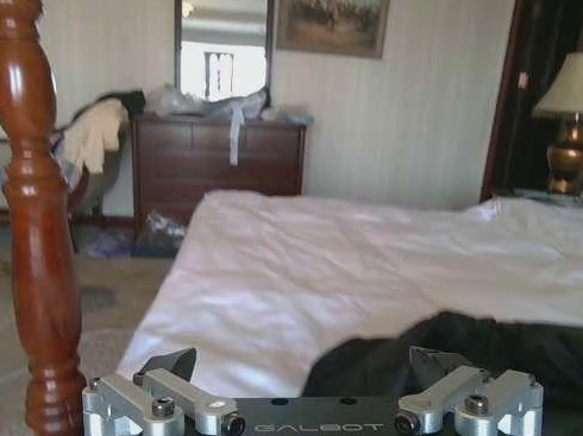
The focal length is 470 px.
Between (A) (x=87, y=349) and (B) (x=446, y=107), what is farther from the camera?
(B) (x=446, y=107)

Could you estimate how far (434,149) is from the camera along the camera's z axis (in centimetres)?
390.2

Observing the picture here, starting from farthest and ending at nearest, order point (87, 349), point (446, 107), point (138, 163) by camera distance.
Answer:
point (446, 107) > point (138, 163) > point (87, 349)

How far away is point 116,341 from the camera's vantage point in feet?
6.34

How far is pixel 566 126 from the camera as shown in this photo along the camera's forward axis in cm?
262.1

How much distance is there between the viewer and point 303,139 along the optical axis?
10.745ft

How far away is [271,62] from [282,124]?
661mm

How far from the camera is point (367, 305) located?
827 millimetres

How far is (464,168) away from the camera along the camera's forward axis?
155.83 inches

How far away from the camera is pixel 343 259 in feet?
3.61

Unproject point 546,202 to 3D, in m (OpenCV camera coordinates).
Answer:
(1.299, -0.076, 2.419)

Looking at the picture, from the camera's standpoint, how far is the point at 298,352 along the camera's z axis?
661 millimetres

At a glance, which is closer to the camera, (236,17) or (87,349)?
(87,349)

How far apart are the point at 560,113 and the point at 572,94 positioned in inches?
4.03

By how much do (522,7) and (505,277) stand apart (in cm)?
328.9

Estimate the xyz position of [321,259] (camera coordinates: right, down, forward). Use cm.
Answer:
(7.0, 9.8, 109.5)

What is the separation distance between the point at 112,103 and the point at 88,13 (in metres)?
0.95
